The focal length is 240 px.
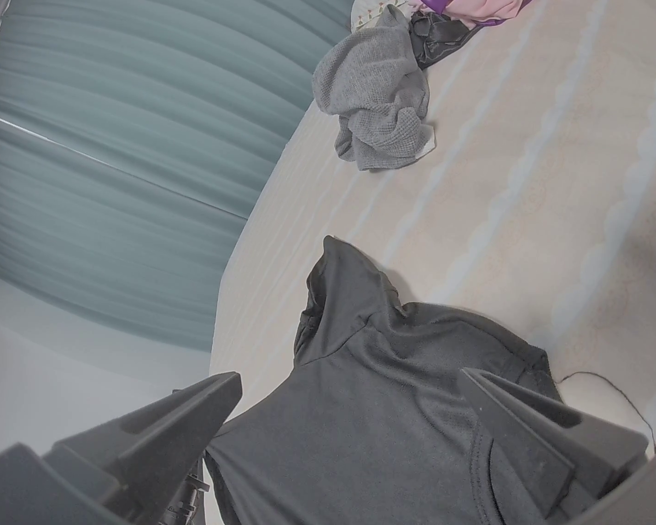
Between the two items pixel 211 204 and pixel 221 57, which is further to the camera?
pixel 211 204

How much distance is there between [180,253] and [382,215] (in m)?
1.78

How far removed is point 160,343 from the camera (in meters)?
2.08

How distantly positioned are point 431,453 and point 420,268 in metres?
0.14

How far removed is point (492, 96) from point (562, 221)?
149mm

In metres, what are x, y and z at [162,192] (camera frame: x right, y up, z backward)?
(-1.061, 0.439, -1.322)

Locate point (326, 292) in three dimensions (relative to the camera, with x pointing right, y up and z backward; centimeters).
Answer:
(-0.2, -3.5, -28.2)

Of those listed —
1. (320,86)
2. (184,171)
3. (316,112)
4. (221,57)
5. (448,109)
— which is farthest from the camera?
(184,171)

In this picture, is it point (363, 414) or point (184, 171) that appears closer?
point (363, 414)

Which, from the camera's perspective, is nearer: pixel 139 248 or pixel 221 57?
pixel 221 57

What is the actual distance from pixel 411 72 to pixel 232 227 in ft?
5.08

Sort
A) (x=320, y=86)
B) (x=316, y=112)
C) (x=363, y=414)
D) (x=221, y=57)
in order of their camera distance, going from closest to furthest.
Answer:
1. (x=363, y=414)
2. (x=320, y=86)
3. (x=316, y=112)
4. (x=221, y=57)

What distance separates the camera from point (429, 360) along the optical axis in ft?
0.50

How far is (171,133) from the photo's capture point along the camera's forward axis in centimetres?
113.7

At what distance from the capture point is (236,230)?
1.61 metres

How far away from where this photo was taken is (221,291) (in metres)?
1.28

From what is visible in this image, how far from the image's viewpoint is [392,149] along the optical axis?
0.23 metres

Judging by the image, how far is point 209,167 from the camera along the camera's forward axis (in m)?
1.32

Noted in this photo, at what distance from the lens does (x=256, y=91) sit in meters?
1.12

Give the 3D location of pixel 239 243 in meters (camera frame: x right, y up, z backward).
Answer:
(-0.477, 0.098, -1.242)

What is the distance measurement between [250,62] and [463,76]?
1.31 metres

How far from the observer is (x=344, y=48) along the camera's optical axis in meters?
0.25

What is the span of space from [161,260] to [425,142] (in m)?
1.94
